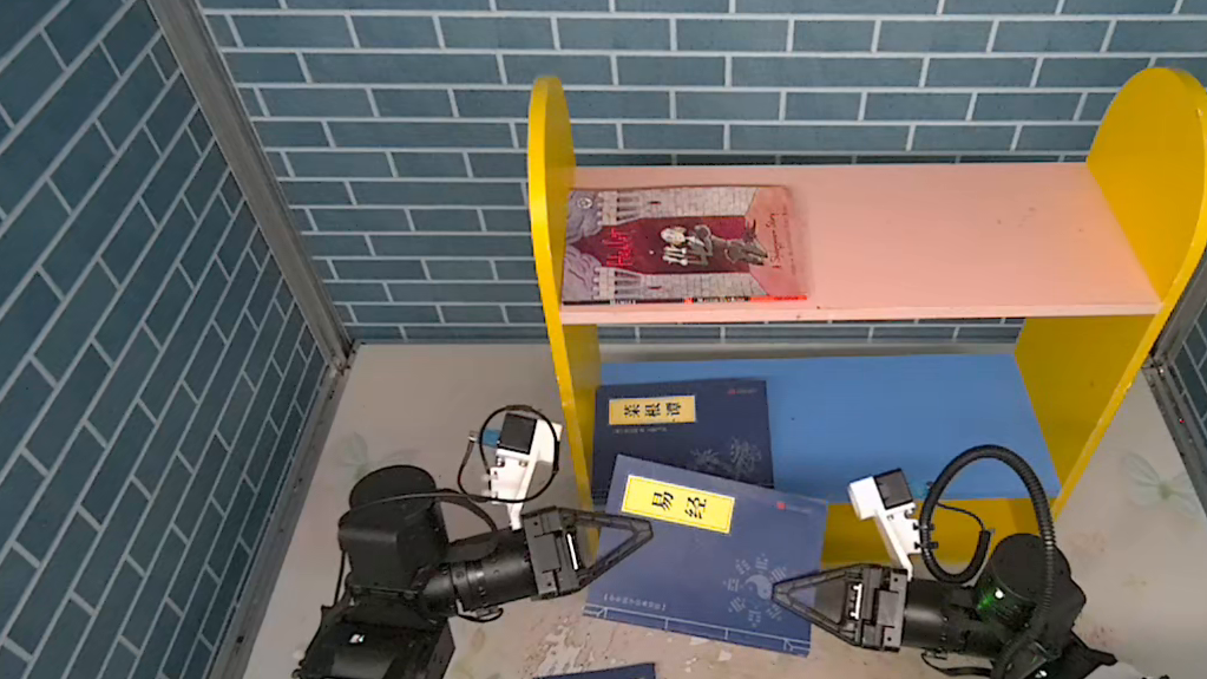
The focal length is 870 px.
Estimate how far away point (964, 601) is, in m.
0.685
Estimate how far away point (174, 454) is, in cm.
91.3
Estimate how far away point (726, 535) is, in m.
0.727
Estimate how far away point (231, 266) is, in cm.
103.4
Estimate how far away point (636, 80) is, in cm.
98.1
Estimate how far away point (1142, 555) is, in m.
1.030
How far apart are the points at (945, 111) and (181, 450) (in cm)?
92.5
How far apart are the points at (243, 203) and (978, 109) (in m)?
0.892
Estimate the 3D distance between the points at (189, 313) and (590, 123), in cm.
48.9
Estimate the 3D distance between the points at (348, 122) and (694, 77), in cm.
41.7
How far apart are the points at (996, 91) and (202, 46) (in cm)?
87.4
